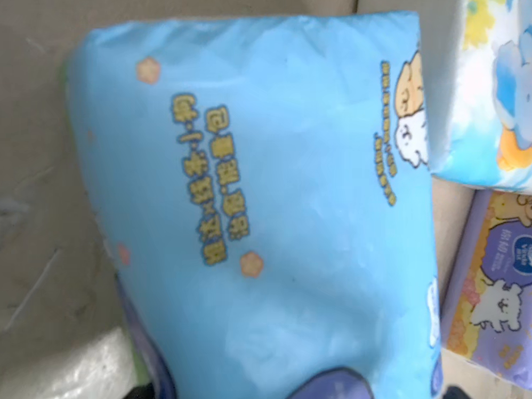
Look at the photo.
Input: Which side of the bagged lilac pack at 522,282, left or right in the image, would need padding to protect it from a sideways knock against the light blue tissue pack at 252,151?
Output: left
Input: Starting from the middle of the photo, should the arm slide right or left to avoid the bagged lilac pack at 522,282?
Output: left
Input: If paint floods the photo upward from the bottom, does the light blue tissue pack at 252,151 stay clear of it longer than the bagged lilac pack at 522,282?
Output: yes
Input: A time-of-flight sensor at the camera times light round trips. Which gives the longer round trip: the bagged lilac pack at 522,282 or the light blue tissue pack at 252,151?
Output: the bagged lilac pack
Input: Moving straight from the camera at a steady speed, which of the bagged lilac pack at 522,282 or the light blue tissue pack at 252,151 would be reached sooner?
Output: the light blue tissue pack
